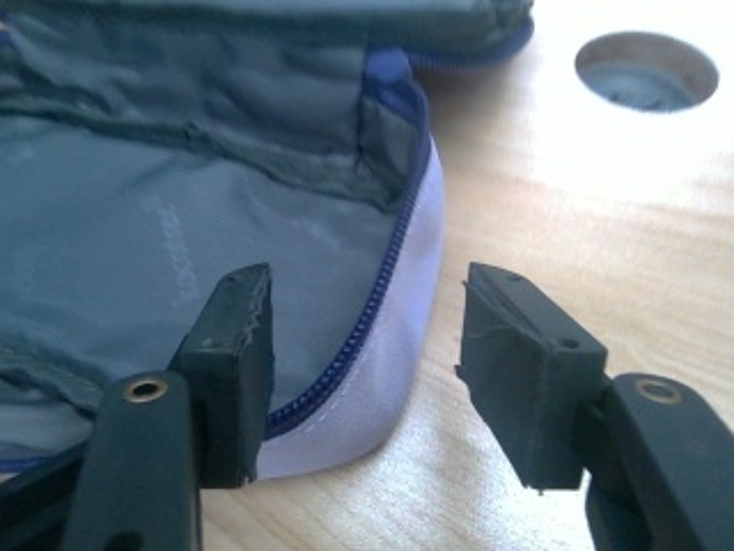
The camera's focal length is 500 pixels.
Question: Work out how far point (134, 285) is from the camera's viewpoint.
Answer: 5.8 in.

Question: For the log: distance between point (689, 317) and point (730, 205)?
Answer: 1.8 in.

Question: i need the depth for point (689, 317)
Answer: 5.7 in.

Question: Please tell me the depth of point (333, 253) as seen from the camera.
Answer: 5.9 in.

